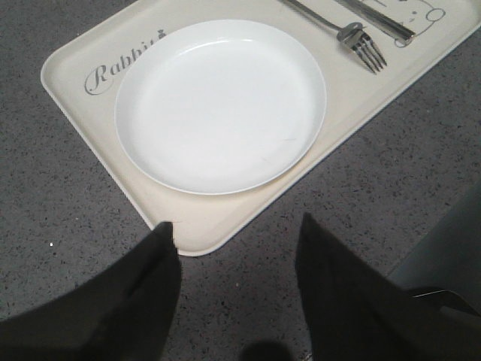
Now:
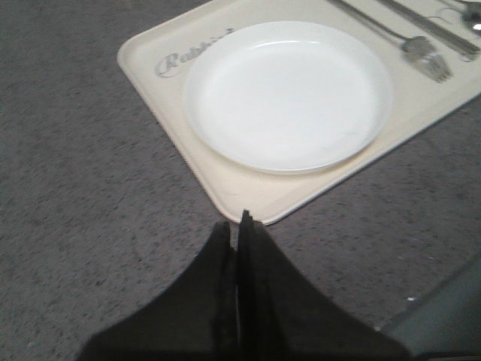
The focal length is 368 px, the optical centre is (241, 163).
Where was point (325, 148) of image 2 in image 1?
[264, 159]
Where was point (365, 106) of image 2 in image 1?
[301, 108]
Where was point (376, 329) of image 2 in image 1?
hidden
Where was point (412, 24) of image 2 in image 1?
[344, 9]
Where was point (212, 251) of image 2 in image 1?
on the gripper
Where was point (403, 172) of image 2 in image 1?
[342, 176]
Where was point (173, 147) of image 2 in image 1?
[109, 174]
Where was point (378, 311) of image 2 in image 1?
hidden
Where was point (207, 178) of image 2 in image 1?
[148, 206]
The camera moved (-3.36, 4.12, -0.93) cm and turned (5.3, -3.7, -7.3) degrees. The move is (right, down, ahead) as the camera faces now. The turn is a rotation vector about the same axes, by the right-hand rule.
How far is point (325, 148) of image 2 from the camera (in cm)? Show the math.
Match in image 1: (264, 159)
Lens distortion: small
Corrected for the turn = (264, 159) rotated by (-5.3, 3.7, 7.3) degrees = (286, 198)
Disparity in y = 198 − 148 = 50 px
Pixels from centre = 198 − 163 = 35 px
Depth = (focal length × move down − pixels from centre × move ahead) ÷ disparity = (368 × 4.12 − 35 × (-0.93)) ÷ 50 = (1516.16 − (-32.55)) ÷ 50 = 1548.71 ÷ 50 = 31.0 cm
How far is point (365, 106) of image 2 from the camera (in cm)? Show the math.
Match in image 1: (301, 108)
Lens distortion: small
Corrected for the turn = (301, 108) rotated by (-5.3, 3.7, 7.3) degrees = (329, 151)
Disparity in y = 151 − 106 = 45 px
Pixels from centre = 151 − 163 = -12 px
Depth = (focal length × move down − pixels from centre × move ahead) ÷ disparity = (368 × 4.12 − (-12) × (-0.93)) ÷ 45 = (1516.16 − 11.16) ÷ 45 = 1505 ÷ 45 = 33.4 cm
